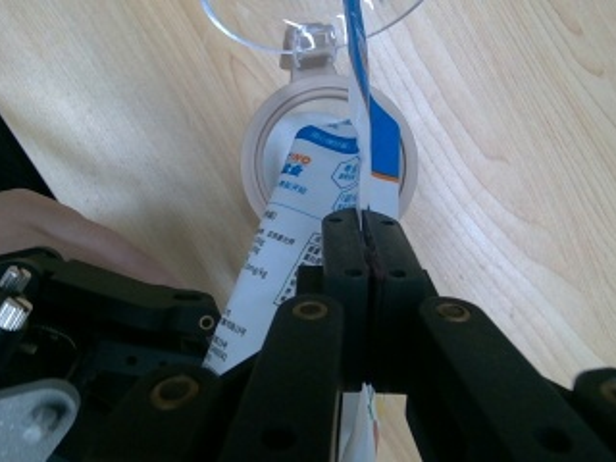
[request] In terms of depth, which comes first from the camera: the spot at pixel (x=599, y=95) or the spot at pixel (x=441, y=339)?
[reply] the spot at pixel (x=441, y=339)
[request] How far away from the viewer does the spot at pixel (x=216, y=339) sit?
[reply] 0.145 m
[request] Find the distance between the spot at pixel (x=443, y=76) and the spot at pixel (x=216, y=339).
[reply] 0.233 m
